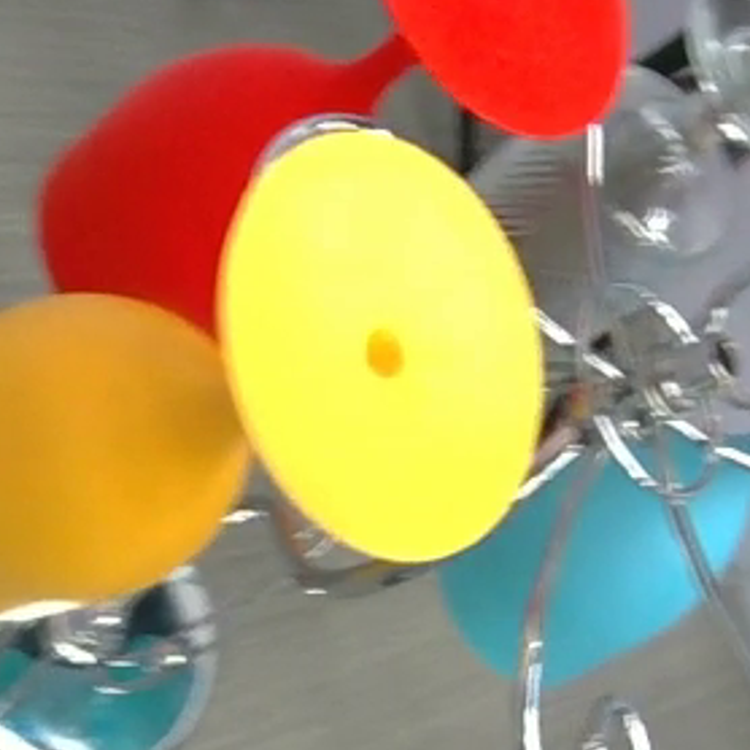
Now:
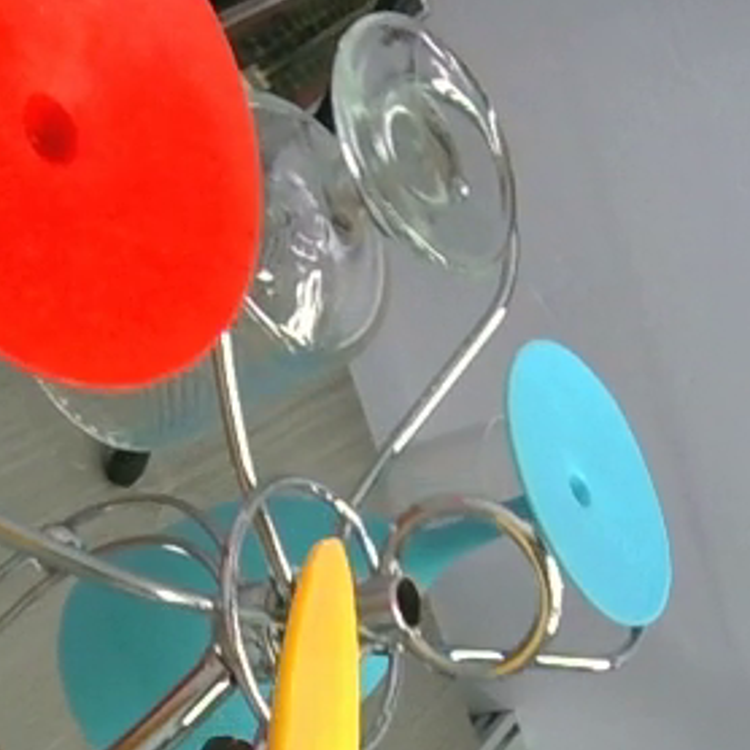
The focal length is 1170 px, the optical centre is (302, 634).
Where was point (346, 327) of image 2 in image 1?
[696, 236]
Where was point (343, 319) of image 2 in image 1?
[693, 229]
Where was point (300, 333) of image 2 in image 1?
[656, 232]
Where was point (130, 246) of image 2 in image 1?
[538, 58]
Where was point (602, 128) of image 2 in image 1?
out of view
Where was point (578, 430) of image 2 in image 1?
out of view
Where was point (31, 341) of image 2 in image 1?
[470, 91]
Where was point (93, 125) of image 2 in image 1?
out of view
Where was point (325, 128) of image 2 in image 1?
[685, 91]
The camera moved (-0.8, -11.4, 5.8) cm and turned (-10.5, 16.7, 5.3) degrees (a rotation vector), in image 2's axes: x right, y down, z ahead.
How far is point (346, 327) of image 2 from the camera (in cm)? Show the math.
In image 1: (696, 236)
Lens distortion: small
With the camera's turn undone = (696, 236) rotated by (10.5, -16.7, -5.3) degrees = (309, -16)
Shift in y = -16 - 327 = -343 px
Pixels from centre = -16 - 634 = -650 px
Depth = (focal length * move down - pixels from centre * move ahead) / shift = (1170 * (-11.4) - (-650) * 5.8) / (-343) = (-13338 - (-3770)) / (-343) = -9568 / (-343) = 27.9 cm
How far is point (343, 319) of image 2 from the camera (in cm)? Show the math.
In image 1: (693, 229)
Lens distortion: small
With the camera's turn undone = (693, 229) rotated by (10.5, -16.7, -5.3) degrees = (305, -24)
Shift in y = -24 - 319 = -343 px
Pixels from centre = -24 - 634 = -658 px
Depth = (focal length * move down - pixels from centre * move ahead) / shift = (1170 * (-11.4) - (-658) * 5.8) / (-343) = (-13338 - (-3816.4)) / (-343) = -9521.6 / (-343) = 27.8 cm
